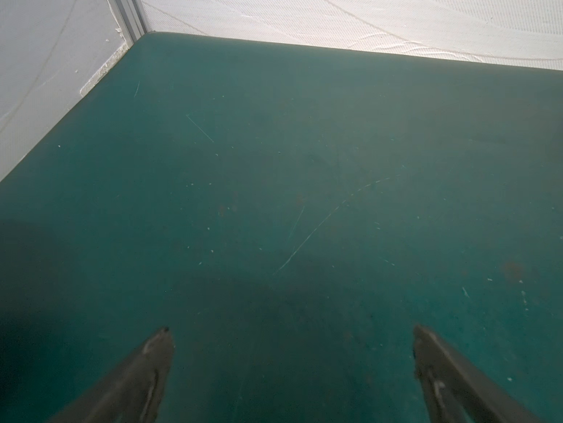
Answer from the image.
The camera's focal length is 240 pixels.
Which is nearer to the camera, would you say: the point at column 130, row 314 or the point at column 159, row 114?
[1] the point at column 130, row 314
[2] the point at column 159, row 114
1

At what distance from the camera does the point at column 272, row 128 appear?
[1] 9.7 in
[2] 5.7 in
1

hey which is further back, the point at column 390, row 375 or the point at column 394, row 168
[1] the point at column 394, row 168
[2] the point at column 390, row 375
1

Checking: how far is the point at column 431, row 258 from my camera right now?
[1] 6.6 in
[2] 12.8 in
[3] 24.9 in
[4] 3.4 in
1

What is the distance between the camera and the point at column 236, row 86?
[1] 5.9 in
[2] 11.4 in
2

